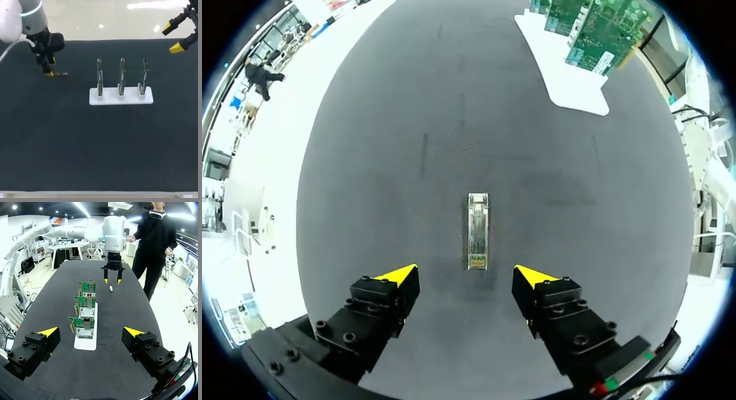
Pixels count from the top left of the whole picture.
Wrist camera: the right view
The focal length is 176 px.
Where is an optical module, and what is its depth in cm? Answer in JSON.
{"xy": [477, 231], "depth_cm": 13.0}
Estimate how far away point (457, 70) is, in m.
0.154
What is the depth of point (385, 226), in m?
0.136
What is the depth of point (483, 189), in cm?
13.6
